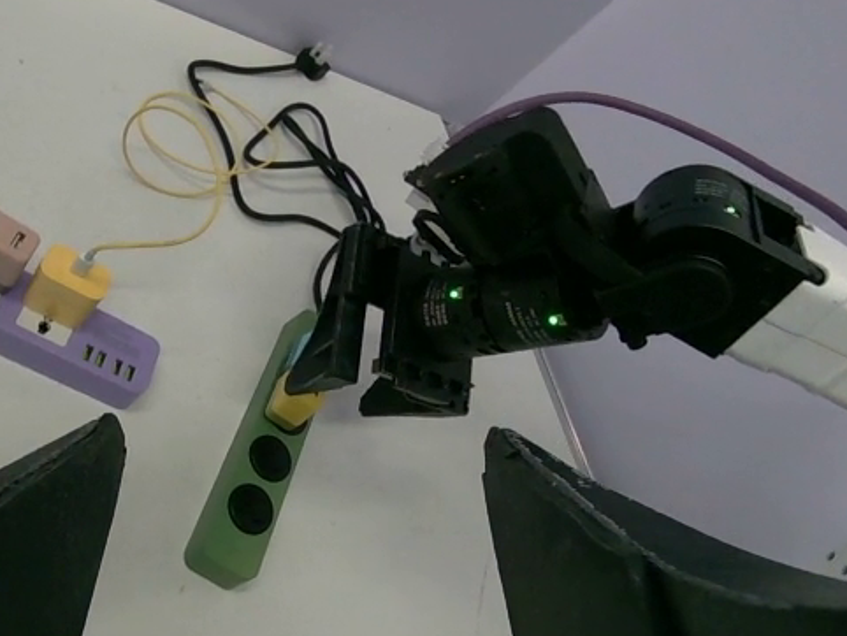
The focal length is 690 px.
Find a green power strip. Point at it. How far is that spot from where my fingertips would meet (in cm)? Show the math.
Where the fingertips would meet: at (302, 439), depth ≈ 14.9 cm
Green power strip: at (245, 498), depth ≈ 48.9 cm
Forward = object depth - fingertip depth = 48.9 - 14.9 = 34.0 cm
Right of the fingertips ≈ -5.4 cm
Down from the fingertips ≈ 8.2 cm
Total distance = sqrt(forward^2 + right^2 + down^2) = sqrt(34.0^2 + (-5.4)^2 + 8.2^2) = 35.4 cm
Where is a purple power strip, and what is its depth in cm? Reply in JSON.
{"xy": [16, 334], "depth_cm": 43.7}
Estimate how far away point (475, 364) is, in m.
0.792
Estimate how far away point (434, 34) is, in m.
0.871
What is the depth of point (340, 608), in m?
0.535
